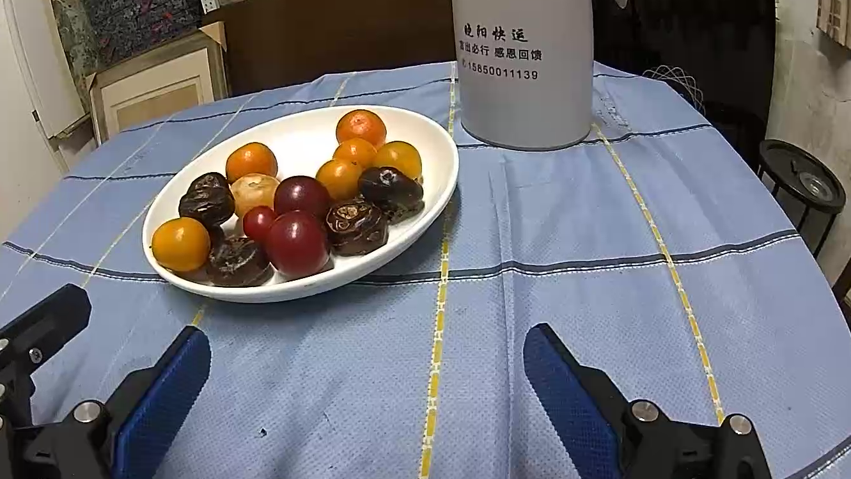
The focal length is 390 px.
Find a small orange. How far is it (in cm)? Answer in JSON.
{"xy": [250, 159], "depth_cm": 31.4}
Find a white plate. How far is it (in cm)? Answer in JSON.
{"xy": [300, 139], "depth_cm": 39.6}
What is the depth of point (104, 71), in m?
1.171
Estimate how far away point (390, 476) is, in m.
0.148
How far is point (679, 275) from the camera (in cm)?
19.0
